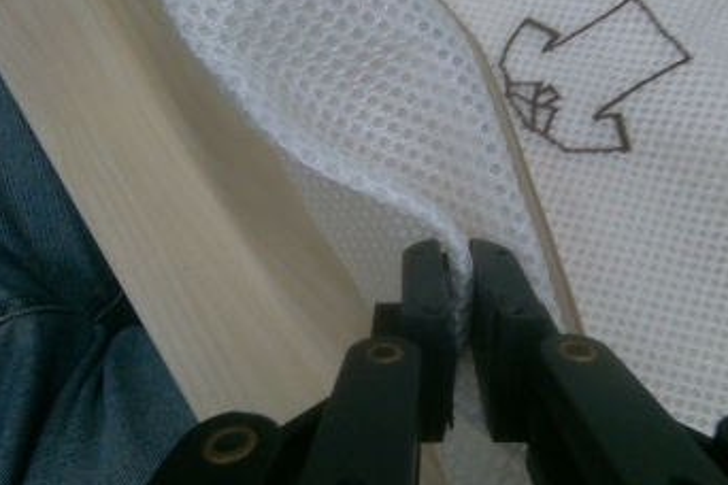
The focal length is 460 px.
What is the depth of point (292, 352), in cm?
14.6
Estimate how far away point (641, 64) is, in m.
0.166
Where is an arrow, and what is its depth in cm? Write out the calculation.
Position in the image: (573, 73)
Endpoints: (523, 23), (629, 94)
Apparent span = √((629 − 523)² + (94 − 23)²) = 128 px
Real span ≈ 4.7 cm
Depth = focal length × real span ÷ apparent span = 460 × 4.7 ÷ 128 = 16.9 cm
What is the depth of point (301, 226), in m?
0.156
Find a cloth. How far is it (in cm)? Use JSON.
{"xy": [75, 411], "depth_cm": 19.8}
